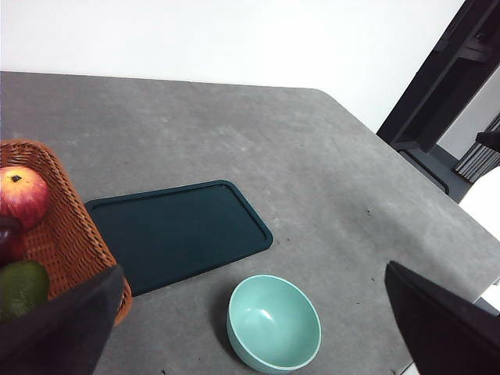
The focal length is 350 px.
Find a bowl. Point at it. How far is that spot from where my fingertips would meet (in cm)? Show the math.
Where the fingertips would meet: at (258, 272), depth ≈ 12.3 cm
Bowl: at (273, 323), depth ≈ 47.2 cm
Ahead = object depth − fingertip depth = 47.2 − 12.3 = 34.9 cm
Right of the fingertips ≈ 2.3 cm
Down from the fingertips ≈ 15.1 cm
Total distance = √(ahead² + right² + down²) = √(34.9² + 2.3² + 15.1²) = 38.1 cm
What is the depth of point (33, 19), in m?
0.636
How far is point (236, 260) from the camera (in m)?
0.542
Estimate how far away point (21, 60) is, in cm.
67.4
